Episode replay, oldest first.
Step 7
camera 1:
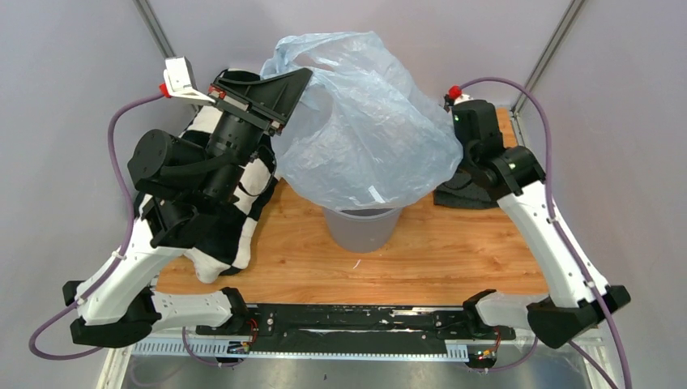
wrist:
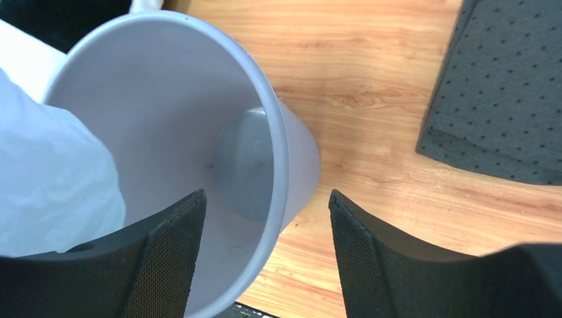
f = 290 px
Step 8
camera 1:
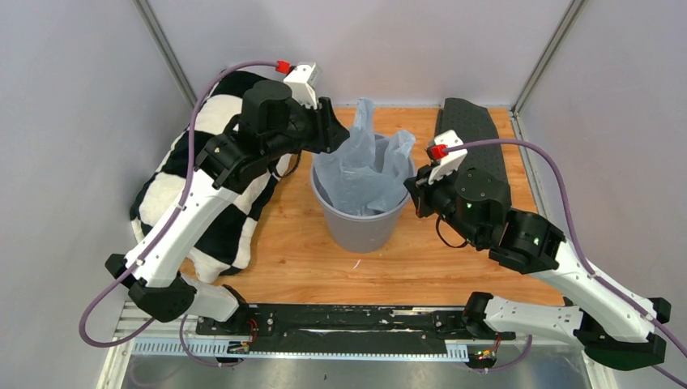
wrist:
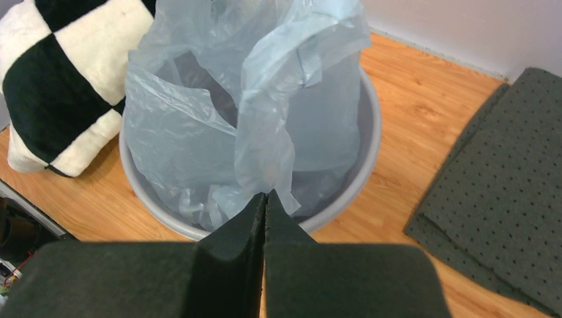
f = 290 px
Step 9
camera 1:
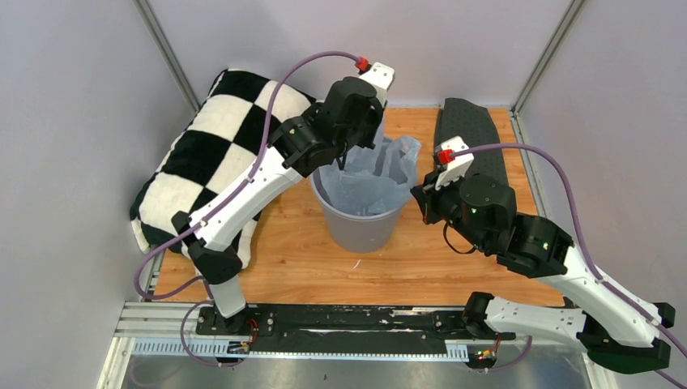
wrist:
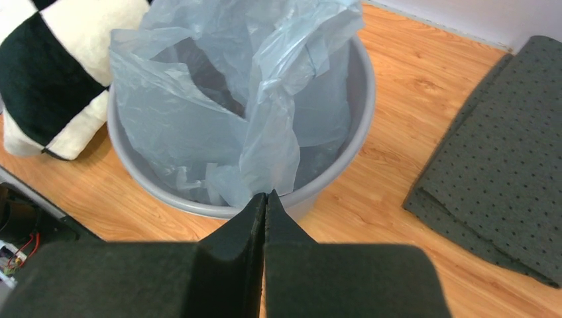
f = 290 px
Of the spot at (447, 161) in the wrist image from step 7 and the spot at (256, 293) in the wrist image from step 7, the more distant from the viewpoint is the spot at (256, 293) in the wrist image from step 7.
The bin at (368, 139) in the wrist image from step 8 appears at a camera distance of 10.1 in.
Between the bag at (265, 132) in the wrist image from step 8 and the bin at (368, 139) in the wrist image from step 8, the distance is 5.8 in.
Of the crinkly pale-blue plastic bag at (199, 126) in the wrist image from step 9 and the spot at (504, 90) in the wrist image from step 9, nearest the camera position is the crinkly pale-blue plastic bag at (199, 126) in the wrist image from step 9.
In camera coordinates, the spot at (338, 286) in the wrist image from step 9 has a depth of 1.2 in.
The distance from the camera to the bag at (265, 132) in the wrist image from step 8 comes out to 5.4 in.
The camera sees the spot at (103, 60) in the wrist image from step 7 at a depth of 9.7 in.
